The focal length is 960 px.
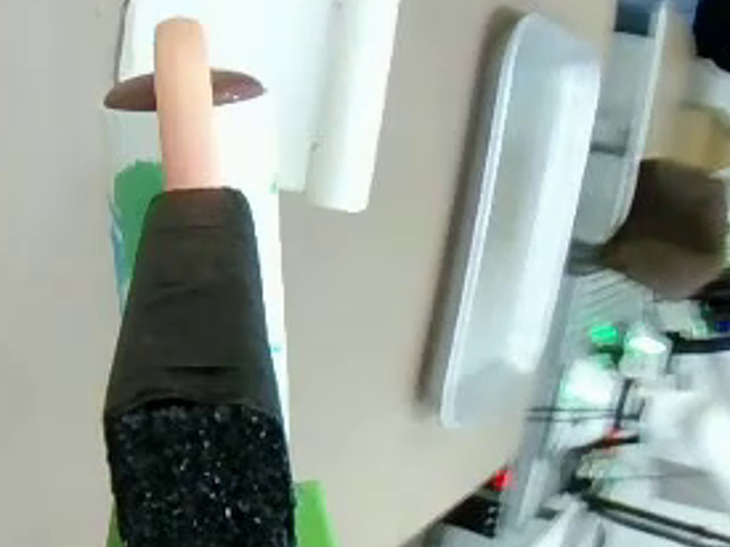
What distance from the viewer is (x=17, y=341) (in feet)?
1.214

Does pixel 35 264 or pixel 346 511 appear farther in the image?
pixel 346 511

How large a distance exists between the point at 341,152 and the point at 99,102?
103mm

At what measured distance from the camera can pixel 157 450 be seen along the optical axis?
0.098 metres

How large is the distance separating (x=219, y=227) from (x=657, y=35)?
2114mm

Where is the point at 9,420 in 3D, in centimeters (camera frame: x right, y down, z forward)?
(-14.7, 6.2, 37.7)

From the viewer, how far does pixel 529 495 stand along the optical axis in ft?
7.387

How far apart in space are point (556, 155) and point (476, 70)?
11.35 inches

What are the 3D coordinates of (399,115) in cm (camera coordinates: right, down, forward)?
(2.5, -10.7, 64.8)

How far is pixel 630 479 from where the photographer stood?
288.3 cm

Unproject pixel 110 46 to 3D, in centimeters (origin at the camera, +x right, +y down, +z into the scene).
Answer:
(-10.3, -9.5, 38.0)

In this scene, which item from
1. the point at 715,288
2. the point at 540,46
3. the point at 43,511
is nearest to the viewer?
the point at 43,511

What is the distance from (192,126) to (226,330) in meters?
0.053

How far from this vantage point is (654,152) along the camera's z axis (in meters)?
2.198

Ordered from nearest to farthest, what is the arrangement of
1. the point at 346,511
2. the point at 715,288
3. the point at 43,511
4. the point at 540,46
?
the point at 43,511 < the point at 346,511 < the point at 540,46 < the point at 715,288

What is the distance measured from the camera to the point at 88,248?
1.304ft

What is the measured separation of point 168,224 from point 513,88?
0.744m

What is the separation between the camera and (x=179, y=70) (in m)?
0.158

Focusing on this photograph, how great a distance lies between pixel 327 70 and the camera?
397 millimetres

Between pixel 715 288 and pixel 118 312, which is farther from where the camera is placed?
pixel 715 288

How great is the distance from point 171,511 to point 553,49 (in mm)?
868

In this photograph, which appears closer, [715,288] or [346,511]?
[346,511]

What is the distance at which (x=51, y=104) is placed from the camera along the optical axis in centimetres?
35.7
